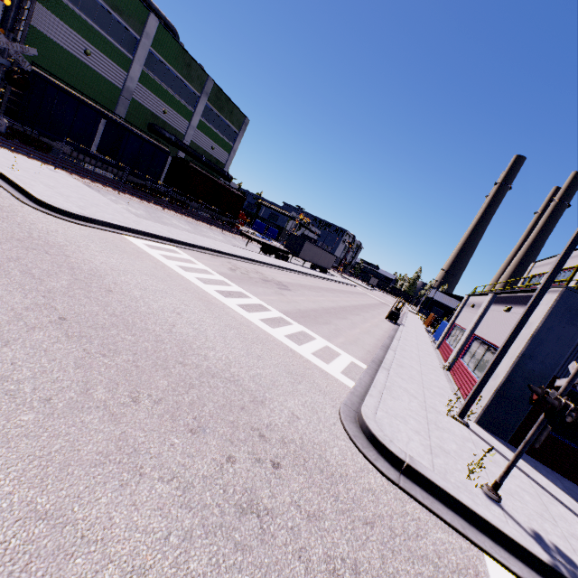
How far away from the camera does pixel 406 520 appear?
4.19 m

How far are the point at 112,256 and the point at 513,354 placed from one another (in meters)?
12.9

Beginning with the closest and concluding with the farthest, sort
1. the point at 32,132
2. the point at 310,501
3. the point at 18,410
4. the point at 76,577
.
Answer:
the point at 76,577 < the point at 18,410 < the point at 310,501 < the point at 32,132

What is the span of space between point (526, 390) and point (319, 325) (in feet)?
24.0

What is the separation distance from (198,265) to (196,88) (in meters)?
29.9

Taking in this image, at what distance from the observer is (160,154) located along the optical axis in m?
27.3

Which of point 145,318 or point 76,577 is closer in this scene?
point 76,577

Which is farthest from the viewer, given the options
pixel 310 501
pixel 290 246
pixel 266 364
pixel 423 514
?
pixel 290 246

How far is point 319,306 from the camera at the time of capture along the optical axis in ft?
57.7

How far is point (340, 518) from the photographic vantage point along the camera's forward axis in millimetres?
3674

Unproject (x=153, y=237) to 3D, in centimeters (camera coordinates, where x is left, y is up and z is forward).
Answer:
(636, 239, 1353)

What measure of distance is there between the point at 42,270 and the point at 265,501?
20.5 feet

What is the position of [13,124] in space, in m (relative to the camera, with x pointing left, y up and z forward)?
(17.54, 10.52, 18.44)

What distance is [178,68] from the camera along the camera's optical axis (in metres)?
29.9

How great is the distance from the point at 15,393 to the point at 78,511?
5.32 ft

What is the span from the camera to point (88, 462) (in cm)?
289

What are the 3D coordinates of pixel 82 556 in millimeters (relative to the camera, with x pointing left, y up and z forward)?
(1589, -2061, 2225)

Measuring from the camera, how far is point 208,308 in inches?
334

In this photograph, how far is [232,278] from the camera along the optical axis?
13680 millimetres

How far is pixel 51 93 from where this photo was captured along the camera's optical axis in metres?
19.1

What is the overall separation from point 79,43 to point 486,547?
117 ft

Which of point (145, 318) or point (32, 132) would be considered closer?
point (145, 318)

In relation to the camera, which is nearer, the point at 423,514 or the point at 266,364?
the point at 423,514
